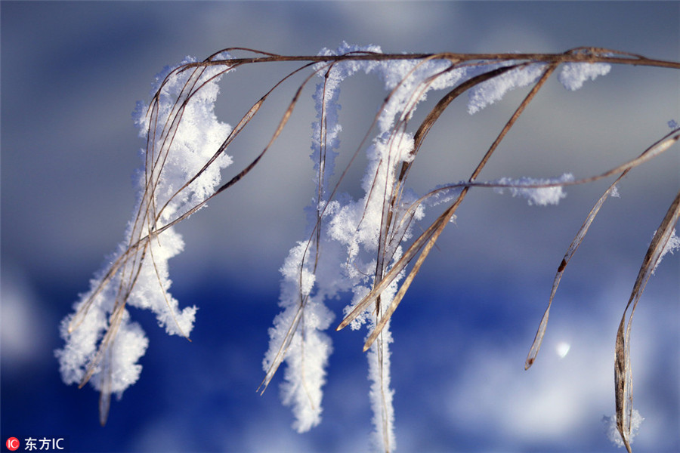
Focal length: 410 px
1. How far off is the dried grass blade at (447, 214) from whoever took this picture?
It's roughly 2.1 inches from the lens.
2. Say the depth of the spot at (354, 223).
About 2.7 inches from the camera.
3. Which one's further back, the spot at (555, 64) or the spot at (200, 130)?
The spot at (200, 130) is further.
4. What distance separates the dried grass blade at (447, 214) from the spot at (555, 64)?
Roughly 0.9 inches in a straight line.
